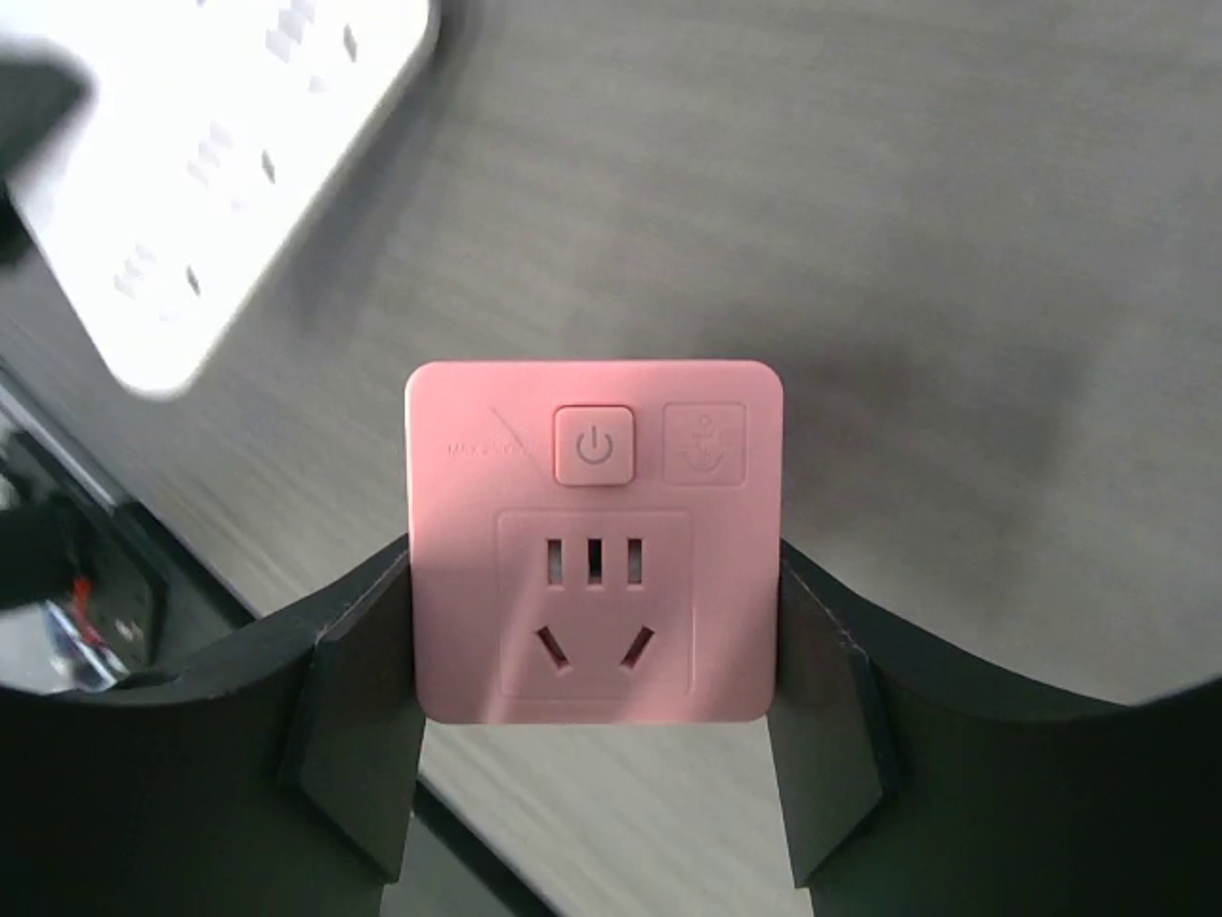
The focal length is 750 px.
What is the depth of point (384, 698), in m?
0.105
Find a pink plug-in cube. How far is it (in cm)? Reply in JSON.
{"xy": [596, 501], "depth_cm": 11.3}
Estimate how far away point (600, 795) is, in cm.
23.9
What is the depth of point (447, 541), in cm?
11.4
